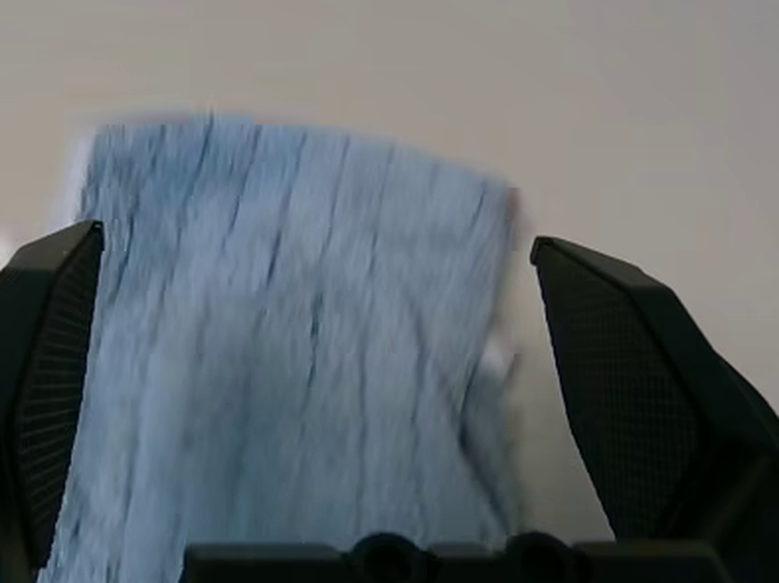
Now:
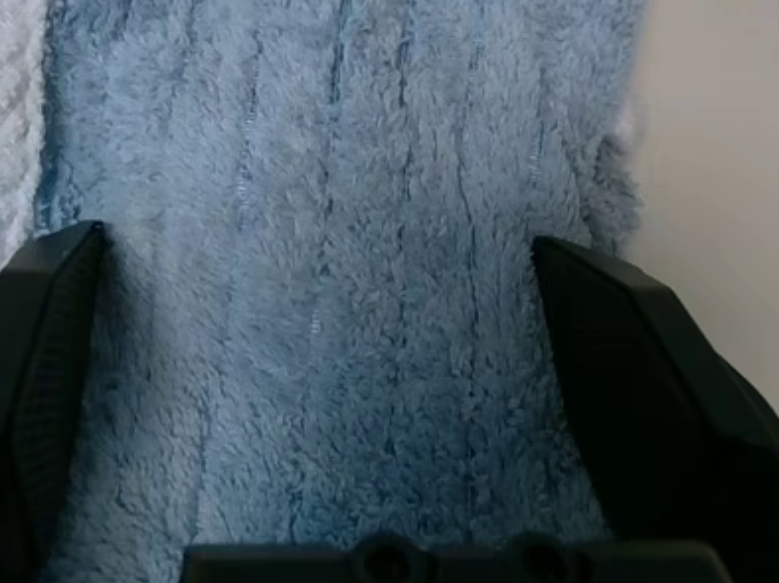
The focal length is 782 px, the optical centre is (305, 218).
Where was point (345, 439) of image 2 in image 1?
out of view
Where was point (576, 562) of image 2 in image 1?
on the gripper
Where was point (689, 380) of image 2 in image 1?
on the gripper
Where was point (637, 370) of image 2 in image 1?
on the gripper
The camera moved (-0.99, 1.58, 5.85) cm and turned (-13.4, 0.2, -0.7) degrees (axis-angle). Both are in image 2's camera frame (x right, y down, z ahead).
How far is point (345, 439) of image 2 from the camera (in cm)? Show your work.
In image 1: out of view, so can't triangulate
Estimated depth ≈ 11.8 cm
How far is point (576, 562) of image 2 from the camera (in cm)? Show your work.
In image 1: it moves with the camera, so can't triangulate
Estimated depth ≈ 6.4 cm
